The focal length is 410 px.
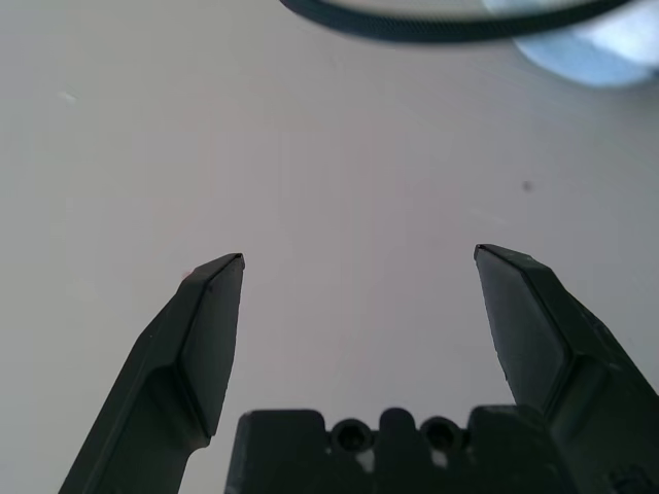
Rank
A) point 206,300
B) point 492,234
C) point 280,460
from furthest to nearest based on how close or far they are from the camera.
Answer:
point 492,234 > point 206,300 > point 280,460

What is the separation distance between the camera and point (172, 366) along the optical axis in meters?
0.075

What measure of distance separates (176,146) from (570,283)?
0.225 meters

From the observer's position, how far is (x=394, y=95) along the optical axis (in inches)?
9.56

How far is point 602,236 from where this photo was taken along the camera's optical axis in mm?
201

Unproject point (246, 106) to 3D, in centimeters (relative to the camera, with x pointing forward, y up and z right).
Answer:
(24.8, 8.8, -5.1)

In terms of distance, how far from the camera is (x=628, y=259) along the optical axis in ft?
0.640

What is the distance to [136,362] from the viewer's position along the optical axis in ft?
0.251

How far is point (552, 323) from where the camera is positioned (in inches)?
3.16

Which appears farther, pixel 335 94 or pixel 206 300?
pixel 335 94

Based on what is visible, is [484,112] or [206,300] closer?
[206,300]

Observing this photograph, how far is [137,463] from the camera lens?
68mm

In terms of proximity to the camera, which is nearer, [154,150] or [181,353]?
[181,353]

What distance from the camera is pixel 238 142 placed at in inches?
9.37

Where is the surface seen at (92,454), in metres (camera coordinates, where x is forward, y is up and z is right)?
(0.061, -0.031, -0.036)

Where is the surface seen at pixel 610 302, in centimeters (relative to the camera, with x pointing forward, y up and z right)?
(18.8, -2.4, 13.1)

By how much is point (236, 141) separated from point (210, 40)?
0.089 meters

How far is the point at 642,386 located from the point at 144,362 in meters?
0.087

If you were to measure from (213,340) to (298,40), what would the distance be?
234 millimetres

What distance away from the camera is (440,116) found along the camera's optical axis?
0.768 ft

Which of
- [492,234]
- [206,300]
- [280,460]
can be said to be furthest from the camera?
[492,234]

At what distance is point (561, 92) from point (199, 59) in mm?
226
